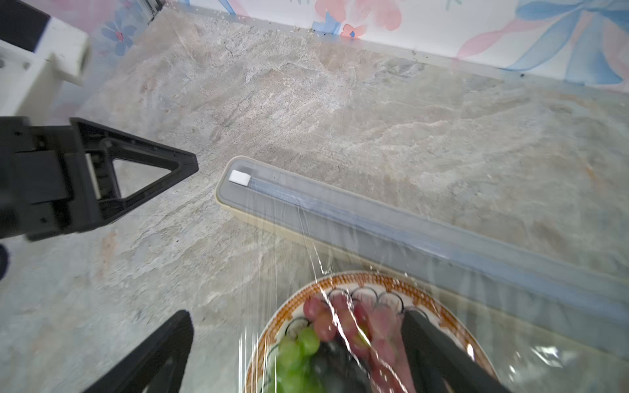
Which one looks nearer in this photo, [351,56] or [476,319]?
[476,319]

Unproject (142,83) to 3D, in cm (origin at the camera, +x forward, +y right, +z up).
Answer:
(37.1, -26.6, 17.8)

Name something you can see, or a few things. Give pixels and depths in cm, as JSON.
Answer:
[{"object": "plate", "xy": [374, 276], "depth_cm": 20.7}]

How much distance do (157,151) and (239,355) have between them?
0.635 feet

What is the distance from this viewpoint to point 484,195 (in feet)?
0.855

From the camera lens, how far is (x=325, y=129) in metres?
0.308

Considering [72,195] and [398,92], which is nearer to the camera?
[72,195]

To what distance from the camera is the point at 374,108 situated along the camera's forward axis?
314 mm

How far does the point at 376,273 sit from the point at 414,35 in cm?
33.7

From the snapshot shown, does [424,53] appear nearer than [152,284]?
No

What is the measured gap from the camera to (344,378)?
174mm

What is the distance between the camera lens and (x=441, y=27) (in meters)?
0.312

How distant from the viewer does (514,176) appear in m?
0.267

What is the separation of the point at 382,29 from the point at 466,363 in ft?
1.347

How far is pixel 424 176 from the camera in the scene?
27.5 cm

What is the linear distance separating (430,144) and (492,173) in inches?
3.07

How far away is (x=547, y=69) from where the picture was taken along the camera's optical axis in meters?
0.304

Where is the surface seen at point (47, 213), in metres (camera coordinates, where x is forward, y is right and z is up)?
(0.123, -0.141, -0.009)
